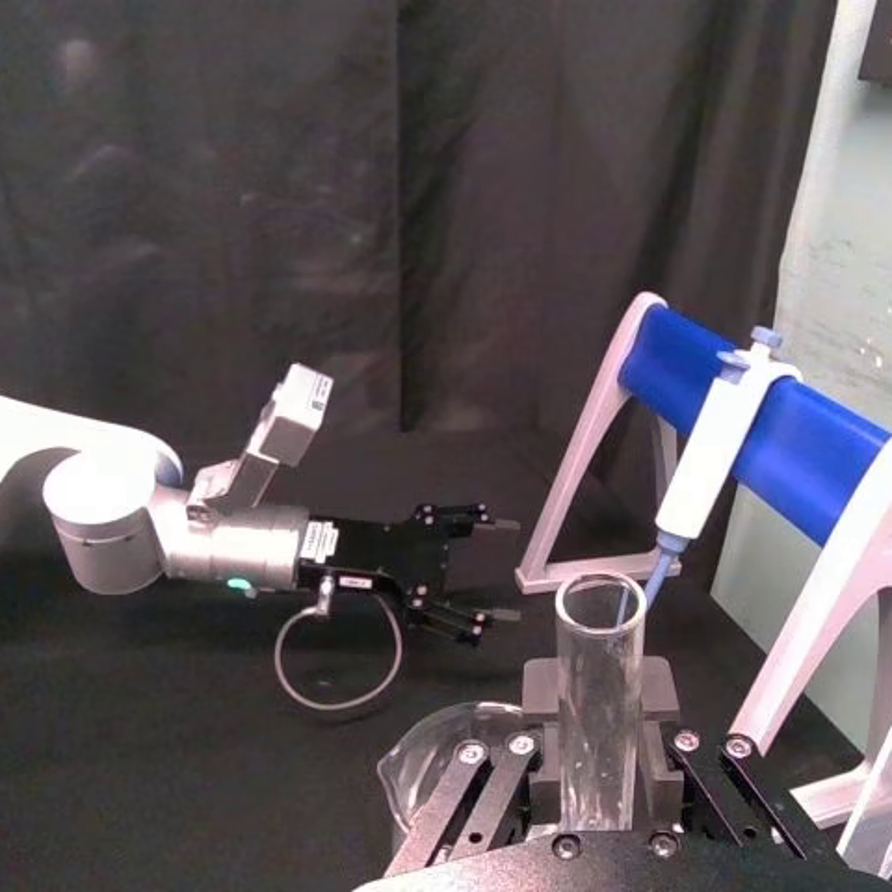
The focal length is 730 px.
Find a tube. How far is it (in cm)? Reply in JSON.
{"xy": [599, 649], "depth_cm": 13.1}
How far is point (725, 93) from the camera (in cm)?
83.4
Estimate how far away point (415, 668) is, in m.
0.557
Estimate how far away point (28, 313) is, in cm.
74.0
